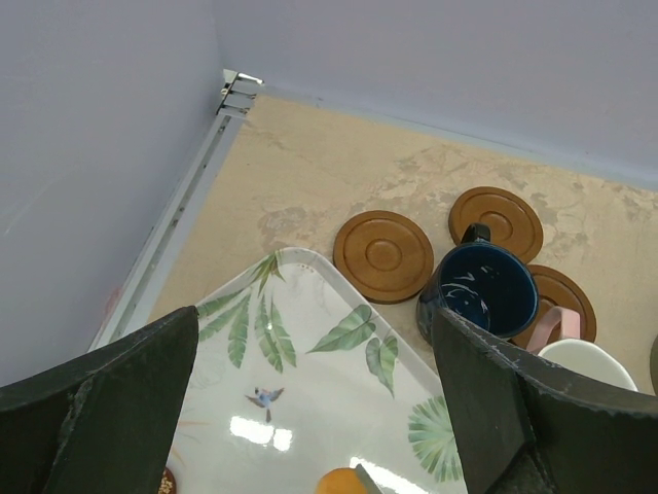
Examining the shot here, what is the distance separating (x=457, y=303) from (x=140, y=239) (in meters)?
0.351

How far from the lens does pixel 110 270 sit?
40.8cm

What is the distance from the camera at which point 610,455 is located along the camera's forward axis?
55 millimetres

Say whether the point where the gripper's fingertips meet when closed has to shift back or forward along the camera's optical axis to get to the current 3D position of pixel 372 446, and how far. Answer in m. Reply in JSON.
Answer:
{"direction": "forward", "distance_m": 0.198}

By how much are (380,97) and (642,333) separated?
421 millimetres

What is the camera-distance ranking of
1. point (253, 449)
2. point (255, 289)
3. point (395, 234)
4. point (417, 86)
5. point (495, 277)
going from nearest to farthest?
point (253, 449)
point (495, 277)
point (255, 289)
point (395, 234)
point (417, 86)

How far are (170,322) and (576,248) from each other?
48.5cm

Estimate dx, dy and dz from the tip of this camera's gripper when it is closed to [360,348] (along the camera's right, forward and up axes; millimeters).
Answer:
(32, 239, -70)

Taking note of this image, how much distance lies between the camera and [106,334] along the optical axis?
397 mm

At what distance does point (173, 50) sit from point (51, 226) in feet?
0.775

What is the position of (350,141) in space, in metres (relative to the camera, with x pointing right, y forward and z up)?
(0.019, 0.518, 0.141)

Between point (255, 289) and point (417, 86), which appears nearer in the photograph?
point (255, 289)

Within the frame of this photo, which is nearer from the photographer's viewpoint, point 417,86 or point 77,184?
point 77,184

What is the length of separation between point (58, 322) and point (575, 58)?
59.4 centimetres

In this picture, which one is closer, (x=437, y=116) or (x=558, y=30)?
(x=558, y=30)

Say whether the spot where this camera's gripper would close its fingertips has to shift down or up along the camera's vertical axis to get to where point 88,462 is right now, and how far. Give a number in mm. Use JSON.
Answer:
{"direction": "down", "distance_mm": 19}

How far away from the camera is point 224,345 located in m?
0.377

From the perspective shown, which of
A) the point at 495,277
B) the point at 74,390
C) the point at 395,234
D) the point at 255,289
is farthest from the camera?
the point at 395,234

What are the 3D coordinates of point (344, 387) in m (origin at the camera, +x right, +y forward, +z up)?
(0.009, 0.368, -0.126)

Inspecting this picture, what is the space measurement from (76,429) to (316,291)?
0.335 m

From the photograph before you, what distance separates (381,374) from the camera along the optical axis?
377mm

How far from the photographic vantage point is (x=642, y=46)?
0.419 m

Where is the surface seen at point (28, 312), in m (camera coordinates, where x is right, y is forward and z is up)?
(-0.246, 0.318, -0.050)

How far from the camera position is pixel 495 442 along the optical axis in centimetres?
9.3

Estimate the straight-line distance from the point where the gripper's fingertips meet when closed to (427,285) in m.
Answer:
0.251

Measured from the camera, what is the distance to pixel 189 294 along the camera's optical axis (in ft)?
1.324

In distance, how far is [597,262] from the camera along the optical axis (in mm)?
465
